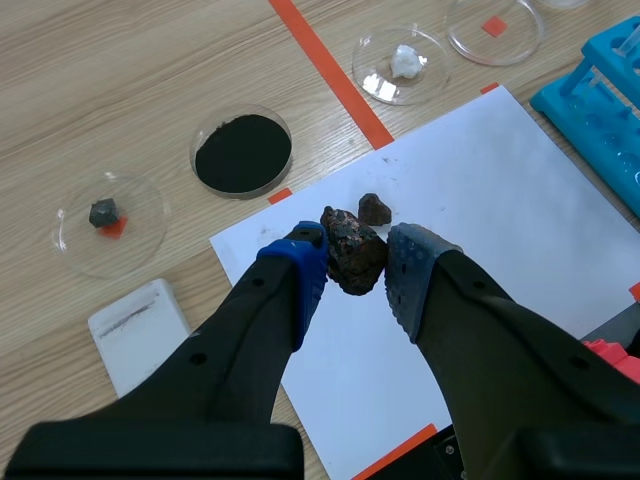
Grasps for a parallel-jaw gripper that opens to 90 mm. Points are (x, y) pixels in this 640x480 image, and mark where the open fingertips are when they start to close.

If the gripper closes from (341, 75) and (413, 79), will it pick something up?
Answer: No

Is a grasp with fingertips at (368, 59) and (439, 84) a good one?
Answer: Yes

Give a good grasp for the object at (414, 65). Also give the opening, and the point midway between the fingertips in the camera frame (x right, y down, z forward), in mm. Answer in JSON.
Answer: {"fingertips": [[380, 61], [432, 70]], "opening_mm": 49, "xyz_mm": [77, -169, 366]}

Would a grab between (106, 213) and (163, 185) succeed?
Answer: No

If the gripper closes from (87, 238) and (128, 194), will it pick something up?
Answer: Yes

